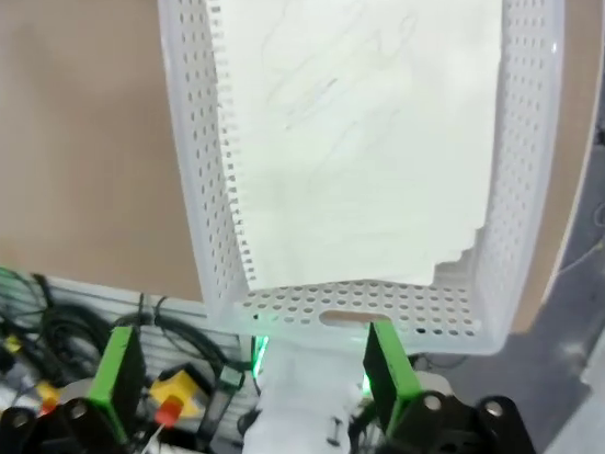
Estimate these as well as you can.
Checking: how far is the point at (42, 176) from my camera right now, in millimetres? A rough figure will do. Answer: I'd estimate 341 mm.
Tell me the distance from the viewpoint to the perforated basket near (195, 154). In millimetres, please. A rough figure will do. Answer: It's roughly 241 mm from the lens.
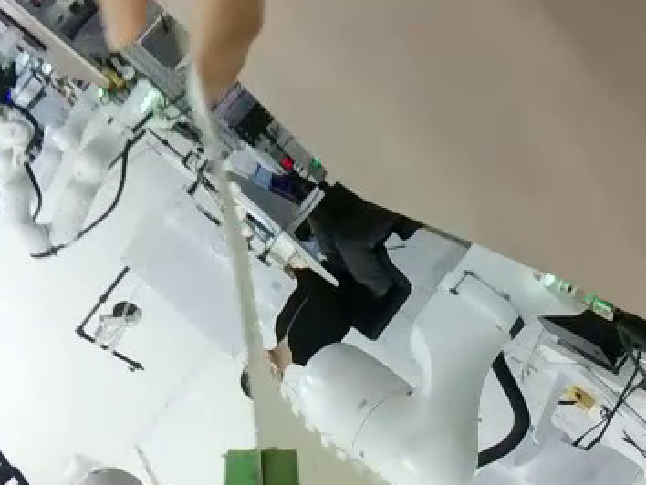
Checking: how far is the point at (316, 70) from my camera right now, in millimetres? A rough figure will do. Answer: I'd estimate 543 mm.
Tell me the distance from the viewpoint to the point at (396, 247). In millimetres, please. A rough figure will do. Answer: It's roughly 3181 mm from the lens.
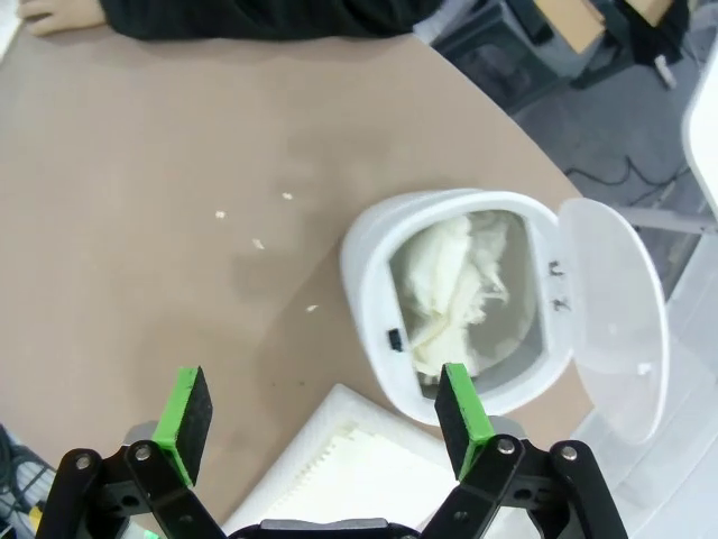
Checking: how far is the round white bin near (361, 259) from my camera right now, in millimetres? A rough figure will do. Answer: I'd estimate 225 mm.
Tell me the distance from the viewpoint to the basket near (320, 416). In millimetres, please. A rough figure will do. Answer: It's roughly 345 mm from the lens.
